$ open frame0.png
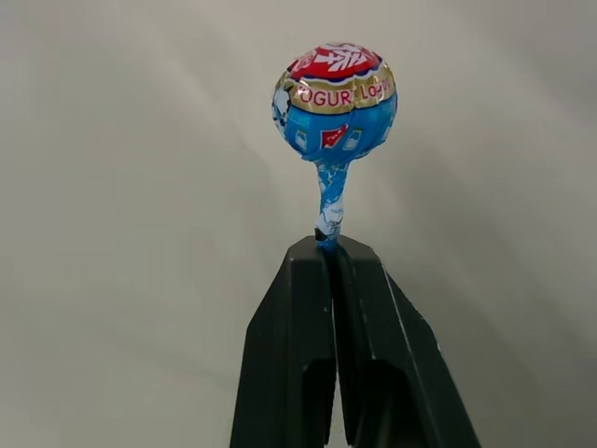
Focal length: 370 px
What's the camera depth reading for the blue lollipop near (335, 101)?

7.6 cm.

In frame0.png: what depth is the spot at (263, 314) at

6.8 cm.

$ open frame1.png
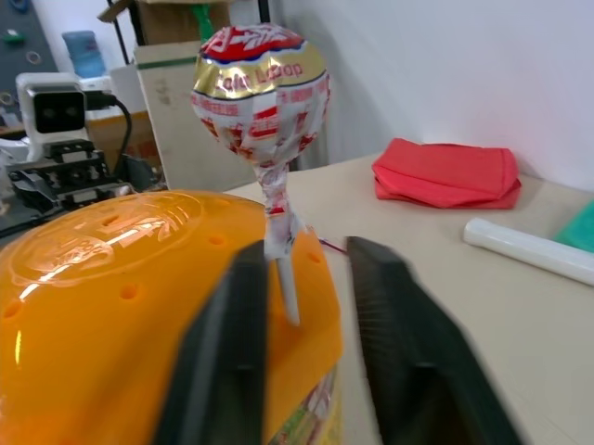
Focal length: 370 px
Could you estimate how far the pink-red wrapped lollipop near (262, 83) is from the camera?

7.5 cm.

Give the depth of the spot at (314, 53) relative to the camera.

8.3 cm.

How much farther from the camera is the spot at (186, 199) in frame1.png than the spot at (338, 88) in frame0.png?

7.4 cm.

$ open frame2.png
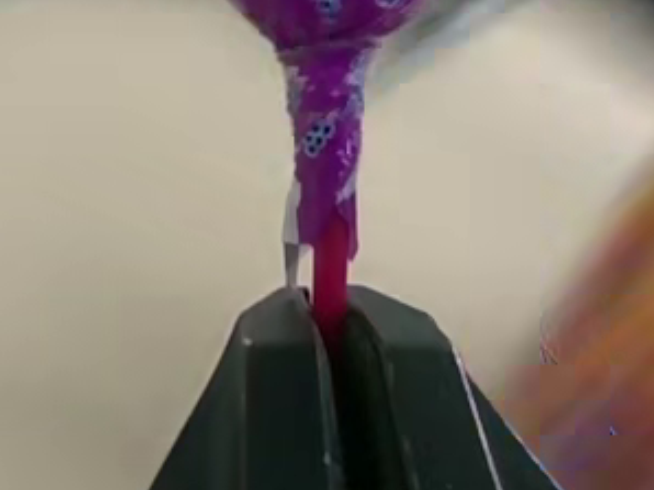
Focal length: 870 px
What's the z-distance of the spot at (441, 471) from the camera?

6.5 cm.

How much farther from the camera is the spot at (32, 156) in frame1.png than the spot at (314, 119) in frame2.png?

20.1 cm.

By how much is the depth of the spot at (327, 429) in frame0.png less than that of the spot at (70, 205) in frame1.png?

21.8 cm.

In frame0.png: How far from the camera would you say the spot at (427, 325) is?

6.5 cm.

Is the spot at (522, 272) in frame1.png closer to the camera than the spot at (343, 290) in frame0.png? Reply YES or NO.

NO.

